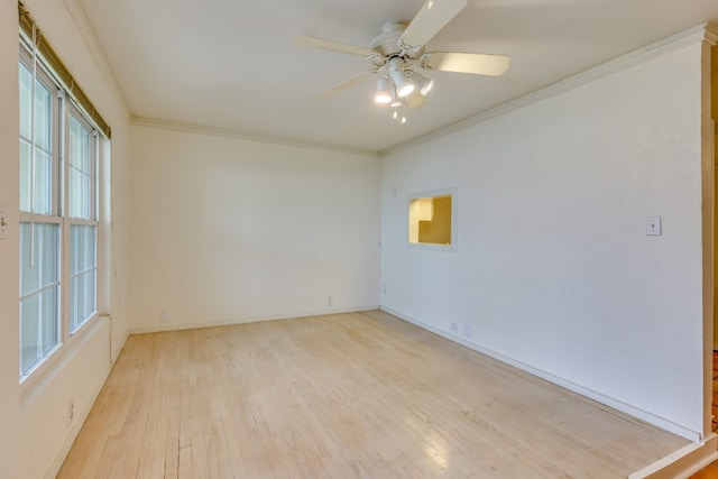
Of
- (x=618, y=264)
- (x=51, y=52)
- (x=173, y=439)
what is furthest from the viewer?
(x=618, y=264)

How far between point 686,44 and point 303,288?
4.39 meters

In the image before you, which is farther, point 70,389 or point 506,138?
point 506,138

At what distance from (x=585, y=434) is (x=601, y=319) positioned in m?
0.84

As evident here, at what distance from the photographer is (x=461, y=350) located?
3631 mm

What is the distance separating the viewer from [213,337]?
13.0 ft

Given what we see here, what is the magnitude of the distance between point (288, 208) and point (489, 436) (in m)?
3.61

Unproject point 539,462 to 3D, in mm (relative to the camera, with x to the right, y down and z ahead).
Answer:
(984, 1221, 1887)

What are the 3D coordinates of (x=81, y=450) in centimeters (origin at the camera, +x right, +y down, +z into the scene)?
(-155, 118, 193)

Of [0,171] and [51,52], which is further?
[51,52]

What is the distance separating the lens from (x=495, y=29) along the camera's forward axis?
211 centimetres

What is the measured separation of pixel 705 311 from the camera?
82.0 inches

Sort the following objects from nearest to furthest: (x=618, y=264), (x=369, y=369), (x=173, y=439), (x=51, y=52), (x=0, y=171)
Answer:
(x=0, y=171) < (x=51, y=52) < (x=173, y=439) < (x=618, y=264) < (x=369, y=369)

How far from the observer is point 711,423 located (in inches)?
87.7

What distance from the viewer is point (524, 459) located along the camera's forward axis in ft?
6.28

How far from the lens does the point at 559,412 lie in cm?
241

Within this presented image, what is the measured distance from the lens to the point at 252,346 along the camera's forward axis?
3695 mm

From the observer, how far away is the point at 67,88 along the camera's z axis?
1932 millimetres

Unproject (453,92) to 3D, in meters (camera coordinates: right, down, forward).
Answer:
(0.84, -1.31, 3.07)

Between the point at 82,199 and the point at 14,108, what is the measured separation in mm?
1569

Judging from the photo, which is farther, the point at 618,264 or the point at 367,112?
the point at 367,112

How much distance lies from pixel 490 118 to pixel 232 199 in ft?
10.5

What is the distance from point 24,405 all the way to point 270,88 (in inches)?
104
